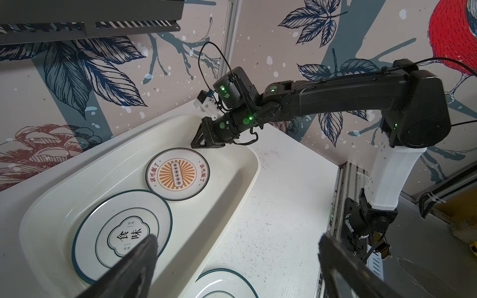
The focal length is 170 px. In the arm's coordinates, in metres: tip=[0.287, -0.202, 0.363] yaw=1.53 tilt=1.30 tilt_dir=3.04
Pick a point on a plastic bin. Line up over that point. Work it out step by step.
Plastic bin: pixel (226, 180)
Going straight down, the gripper lands: below the image
Gap right in the image ~ 0.043 m
Gap up in the image ~ 0.290 m
Image right, in the arm's axes = (cos(yaw), sin(yaw)) = (cos(1.53), sin(1.53)) = (0.041, 0.999)
Image up, in the arm's axes = (-sin(yaw), cos(yaw)) = (-0.999, 0.041)
Move = gap right * image right + gap up * image up = 0.043 * (0.041, 0.999) + 0.290 * (-0.999, 0.041) = (-0.288, 0.055) m
Target = tip + move = (0.287, -0.202) + (-0.288, 0.055) = (-0.001, -0.147) m
Distance to move = sqrt((-0.288)**2 + 0.055**2) = 0.293 m
Lined up before moving (within 0.02 m)? 0.293 >= 0.02, so no
